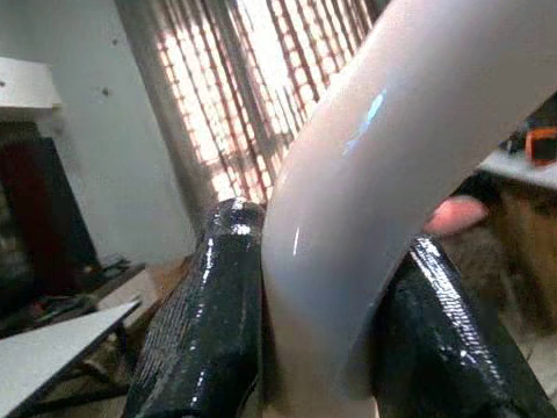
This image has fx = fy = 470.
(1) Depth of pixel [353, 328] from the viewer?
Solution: Maybe 6.8 cm.
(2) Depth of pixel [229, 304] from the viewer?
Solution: Maybe 6.2 cm.
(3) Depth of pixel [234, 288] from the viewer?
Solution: Maybe 6.5 cm.
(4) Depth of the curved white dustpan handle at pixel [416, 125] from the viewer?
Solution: Maybe 6.0 cm.
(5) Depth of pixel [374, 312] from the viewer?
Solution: Maybe 6.8 cm.
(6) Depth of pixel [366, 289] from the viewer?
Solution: Maybe 6.6 cm.
